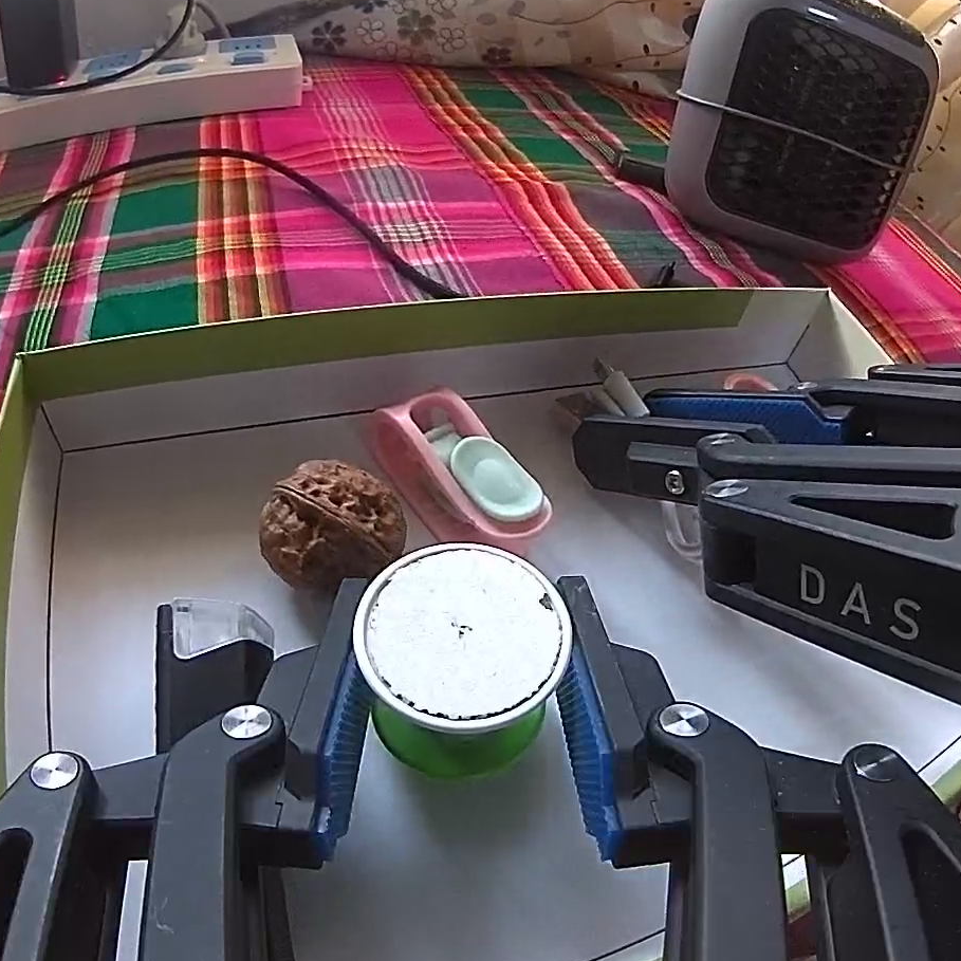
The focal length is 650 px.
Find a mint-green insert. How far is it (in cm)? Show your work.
Position in the image: (462, 476)
Opposite edges: (452, 437), (528, 518)
Span in pixels = √((528 − 452)² + (518 − 437)²) = 111 px
True span ≈ 2.4 cm
Depth = focal length × true span / span in pixels = 650 × 2.4 / 111 = 14.1 cm
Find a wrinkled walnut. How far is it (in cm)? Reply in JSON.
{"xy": [332, 523], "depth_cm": 12.3}
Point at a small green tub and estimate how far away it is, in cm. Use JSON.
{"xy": [457, 745], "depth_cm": 9.6}
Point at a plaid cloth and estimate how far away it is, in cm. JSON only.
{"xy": [293, 222], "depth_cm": 23.3}
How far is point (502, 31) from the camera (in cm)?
37.1
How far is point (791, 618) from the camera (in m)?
0.082
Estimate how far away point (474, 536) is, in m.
0.135
